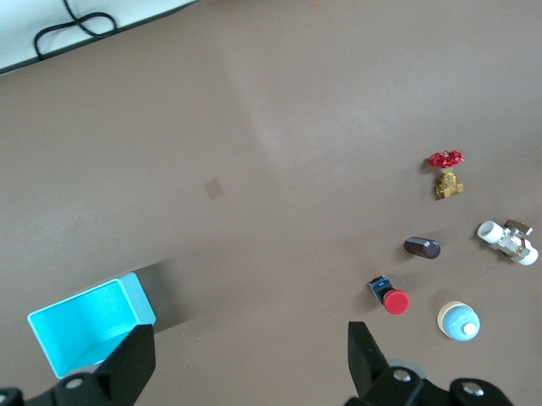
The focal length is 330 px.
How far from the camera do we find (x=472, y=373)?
59.0 cm

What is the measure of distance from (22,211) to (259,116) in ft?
1.36

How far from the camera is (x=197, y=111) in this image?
52.9 cm

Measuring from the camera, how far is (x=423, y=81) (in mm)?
544

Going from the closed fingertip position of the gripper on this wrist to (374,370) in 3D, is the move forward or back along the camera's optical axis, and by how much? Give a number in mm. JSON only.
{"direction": "back", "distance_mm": 51}

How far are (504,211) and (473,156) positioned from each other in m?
0.11

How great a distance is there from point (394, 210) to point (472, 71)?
26.7 centimetres

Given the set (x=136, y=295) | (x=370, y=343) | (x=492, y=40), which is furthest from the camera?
(x=492, y=40)

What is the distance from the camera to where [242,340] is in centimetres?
56.3

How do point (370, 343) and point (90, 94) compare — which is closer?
point (370, 343)

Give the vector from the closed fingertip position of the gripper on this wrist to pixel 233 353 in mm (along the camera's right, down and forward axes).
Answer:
(-59, 192, 400)

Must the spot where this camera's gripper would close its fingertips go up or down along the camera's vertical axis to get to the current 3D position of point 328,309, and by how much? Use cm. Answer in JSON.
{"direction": "down", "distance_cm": 11.5}

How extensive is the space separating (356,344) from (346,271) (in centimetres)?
44.5

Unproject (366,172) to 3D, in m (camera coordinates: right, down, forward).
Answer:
(0.156, -0.057, 0.552)

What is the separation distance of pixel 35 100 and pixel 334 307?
23.40 inches

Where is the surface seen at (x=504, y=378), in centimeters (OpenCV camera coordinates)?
(42.0, 31.4, 59.4)

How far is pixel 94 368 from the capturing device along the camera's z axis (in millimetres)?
527

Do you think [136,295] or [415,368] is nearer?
[136,295]

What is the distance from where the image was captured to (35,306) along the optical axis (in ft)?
1.77

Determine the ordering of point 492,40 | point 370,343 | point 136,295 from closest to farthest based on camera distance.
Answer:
point 370,343, point 136,295, point 492,40

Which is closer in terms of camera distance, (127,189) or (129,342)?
(129,342)

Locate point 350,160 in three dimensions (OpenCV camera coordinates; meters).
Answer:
(0.128, -0.078, 0.549)

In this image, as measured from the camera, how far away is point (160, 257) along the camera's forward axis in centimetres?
54.5

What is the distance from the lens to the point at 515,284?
0.58 meters

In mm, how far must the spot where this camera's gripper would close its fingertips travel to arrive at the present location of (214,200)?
395

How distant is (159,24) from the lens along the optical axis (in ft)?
1.69

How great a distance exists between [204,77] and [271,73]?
10.8 centimetres
